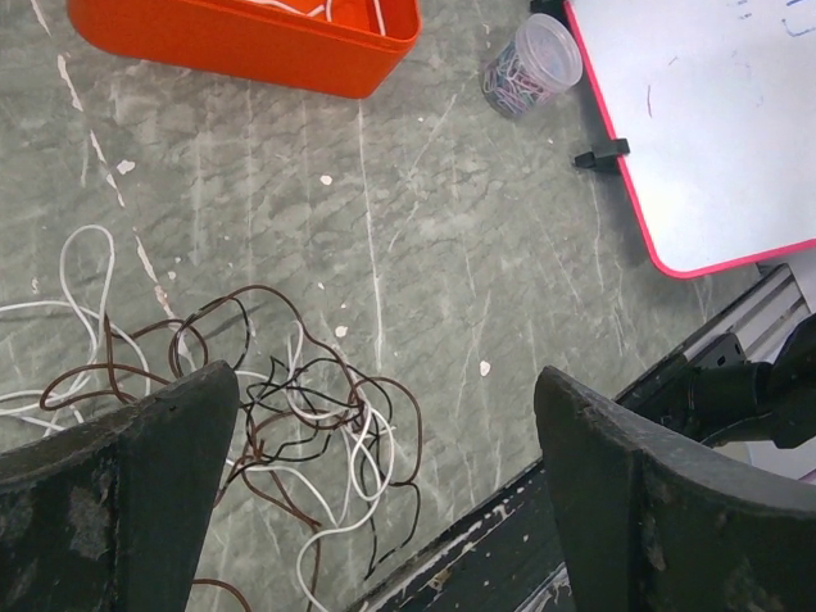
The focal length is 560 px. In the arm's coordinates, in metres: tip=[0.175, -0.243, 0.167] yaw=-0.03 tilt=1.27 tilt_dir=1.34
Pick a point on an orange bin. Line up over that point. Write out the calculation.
Orange bin: pixel (229, 35)
Going straight down, the gripper lands at: (221, 427)
Error right in the image ≈ -0.031 m
Error up in the image ≈ 0.197 m
Image right, in the arm's axes = (cos(yaw), sin(yaw)) = (cos(-0.03), sin(-0.03)) = (1.000, -0.030)
Image up, in the arm's axes = (-sin(yaw), cos(yaw)) = (0.030, 1.000)
Move = error right · image right + error up · image up = -0.031 · (1.000, -0.030) + 0.197 · (0.030, 1.000) = (-0.025, 0.198) m
New position = tip + move = (0.175, -0.243) + (-0.025, 0.198) = (0.150, -0.045) m
Distance to move = √((-0.025)² + 0.198²) = 0.200 m
Lined up before moving (within 0.02 m)? 0.200 ≥ 0.02, so no
